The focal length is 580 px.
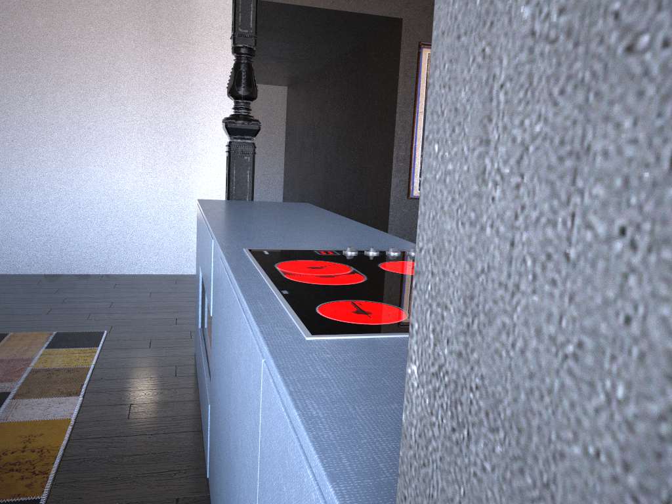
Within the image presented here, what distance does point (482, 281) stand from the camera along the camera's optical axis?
0.20 metres

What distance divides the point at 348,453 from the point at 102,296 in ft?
13.8

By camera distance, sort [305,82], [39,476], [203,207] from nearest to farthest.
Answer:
[39,476] → [203,207] → [305,82]

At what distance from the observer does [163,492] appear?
1870 mm

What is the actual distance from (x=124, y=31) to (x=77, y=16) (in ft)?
1.18

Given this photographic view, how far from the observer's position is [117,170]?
16.3 feet

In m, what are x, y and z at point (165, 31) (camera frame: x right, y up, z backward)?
(-1.43, 1.87, -4.87)

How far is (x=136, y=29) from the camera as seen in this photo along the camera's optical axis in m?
4.81

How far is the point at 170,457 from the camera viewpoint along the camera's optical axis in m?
2.09

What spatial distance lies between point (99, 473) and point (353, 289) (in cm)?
137

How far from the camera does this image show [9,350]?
304 centimetres

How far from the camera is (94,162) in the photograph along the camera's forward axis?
4895 mm

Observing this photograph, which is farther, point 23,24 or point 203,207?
point 23,24

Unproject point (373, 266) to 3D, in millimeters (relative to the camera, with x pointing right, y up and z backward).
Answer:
(86, -24, -1351)

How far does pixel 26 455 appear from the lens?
2.03 m

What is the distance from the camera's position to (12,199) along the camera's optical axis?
4.78 metres

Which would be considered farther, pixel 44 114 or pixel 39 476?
pixel 44 114

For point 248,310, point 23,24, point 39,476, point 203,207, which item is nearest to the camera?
point 248,310

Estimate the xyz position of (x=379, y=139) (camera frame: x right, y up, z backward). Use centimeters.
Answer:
(45, 119, -596)

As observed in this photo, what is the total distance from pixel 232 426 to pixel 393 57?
5.06 m

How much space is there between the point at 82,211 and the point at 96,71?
1.16 metres

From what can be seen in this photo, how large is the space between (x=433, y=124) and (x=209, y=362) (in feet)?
6.81

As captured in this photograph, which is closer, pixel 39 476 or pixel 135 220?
pixel 39 476
